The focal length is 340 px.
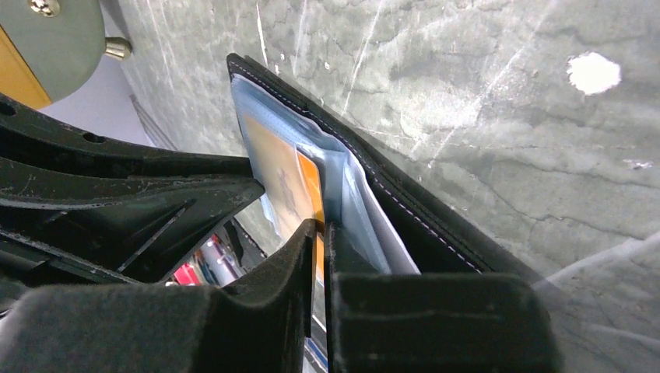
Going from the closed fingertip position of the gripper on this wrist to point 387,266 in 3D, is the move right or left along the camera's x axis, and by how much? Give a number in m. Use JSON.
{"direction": "right", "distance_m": 0.024}

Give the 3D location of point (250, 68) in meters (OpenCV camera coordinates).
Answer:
(-0.040, -0.054, 0.155)

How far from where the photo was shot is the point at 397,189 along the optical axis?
109 millimetres

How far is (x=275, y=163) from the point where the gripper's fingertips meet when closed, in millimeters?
39

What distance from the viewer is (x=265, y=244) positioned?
11.69 inches

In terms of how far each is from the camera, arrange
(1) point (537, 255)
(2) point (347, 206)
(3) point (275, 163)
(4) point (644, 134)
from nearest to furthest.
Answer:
(4) point (644, 134) < (1) point (537, 255) < (2) point (347, 206) < (3) point (275, 163)

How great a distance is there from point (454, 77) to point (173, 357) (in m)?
0.075

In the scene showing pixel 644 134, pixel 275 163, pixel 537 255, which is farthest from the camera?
pixel 275 163

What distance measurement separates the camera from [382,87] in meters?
0.097

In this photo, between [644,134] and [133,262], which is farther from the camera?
[133,262]

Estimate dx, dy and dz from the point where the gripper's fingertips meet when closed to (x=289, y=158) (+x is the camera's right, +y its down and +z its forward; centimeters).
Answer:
(-1.5, -3.0, -0.3)

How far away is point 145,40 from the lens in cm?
31.2

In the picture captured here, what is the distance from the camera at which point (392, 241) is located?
0.113 metres

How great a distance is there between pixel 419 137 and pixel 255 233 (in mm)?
242

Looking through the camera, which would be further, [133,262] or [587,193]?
[133,262]

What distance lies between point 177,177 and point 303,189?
0.069m

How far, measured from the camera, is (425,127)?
91 millimetres

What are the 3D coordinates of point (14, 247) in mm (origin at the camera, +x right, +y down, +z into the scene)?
(-125, 24, 130)

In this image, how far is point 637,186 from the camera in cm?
5.9

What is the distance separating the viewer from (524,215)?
0.259 feet

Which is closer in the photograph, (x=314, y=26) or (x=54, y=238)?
(x=314, y=26)

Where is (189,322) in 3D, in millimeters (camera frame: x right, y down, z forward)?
(-14, 13, 32)

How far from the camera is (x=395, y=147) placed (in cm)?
10.4

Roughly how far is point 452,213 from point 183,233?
14.4cm

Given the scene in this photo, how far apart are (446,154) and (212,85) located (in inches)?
6.97

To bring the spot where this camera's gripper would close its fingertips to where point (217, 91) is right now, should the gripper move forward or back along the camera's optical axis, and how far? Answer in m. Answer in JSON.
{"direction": "forward", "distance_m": 0.066}
